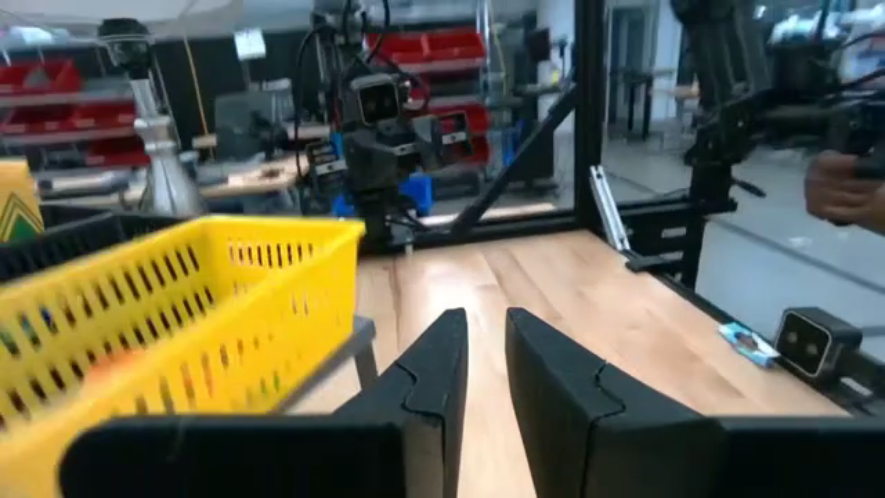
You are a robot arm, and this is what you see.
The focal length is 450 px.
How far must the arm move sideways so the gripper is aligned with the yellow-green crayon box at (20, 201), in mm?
278 mm to the left.
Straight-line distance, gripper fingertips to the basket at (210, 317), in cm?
Roughly 9.3 cm.
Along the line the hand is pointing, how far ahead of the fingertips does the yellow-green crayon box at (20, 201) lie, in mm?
Roughly 175 mm.
